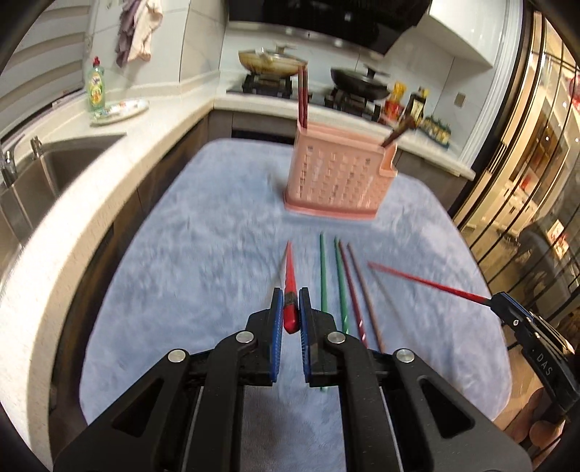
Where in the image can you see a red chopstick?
(289, 275)

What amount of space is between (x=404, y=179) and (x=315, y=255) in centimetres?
46.4

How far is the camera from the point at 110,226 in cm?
25.2

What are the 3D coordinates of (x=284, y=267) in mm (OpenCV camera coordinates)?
(-9, 44, 303)

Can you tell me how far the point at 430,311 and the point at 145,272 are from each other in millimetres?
419

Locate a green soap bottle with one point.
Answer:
[96,86]

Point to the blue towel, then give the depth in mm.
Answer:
(181, 261), 274 mm

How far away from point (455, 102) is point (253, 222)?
4.966 ft

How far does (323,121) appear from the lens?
742 millimetres

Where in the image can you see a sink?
(54, 170)

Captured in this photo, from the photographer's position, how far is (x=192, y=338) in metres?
0.21

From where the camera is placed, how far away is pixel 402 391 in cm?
4.9

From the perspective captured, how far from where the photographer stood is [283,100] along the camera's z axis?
762 millimetres

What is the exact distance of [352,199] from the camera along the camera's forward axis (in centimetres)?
38.0

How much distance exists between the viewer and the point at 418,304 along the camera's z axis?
293 millimetres

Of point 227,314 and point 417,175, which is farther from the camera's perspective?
point 417,175

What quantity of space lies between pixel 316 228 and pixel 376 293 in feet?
0.47

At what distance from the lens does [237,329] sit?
0.23m

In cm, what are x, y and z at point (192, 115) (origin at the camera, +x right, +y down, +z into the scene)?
(-27.0, -33.0, 50.7)

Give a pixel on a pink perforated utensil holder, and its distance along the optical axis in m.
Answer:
(340, 174), 0.342 m

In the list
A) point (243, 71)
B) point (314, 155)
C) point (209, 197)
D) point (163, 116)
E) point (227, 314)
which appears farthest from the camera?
point (243, 71)

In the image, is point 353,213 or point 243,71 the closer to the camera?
point 353,213
